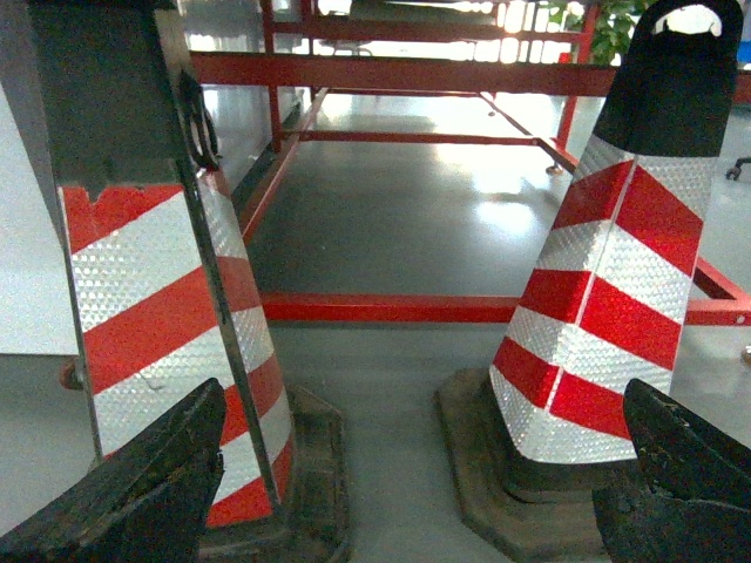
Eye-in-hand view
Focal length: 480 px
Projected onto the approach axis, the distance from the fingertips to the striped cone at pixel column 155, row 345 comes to 28.8 cm.
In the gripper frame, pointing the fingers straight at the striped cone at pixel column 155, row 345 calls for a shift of 22.5 cm to the left and 20.2 cm down.
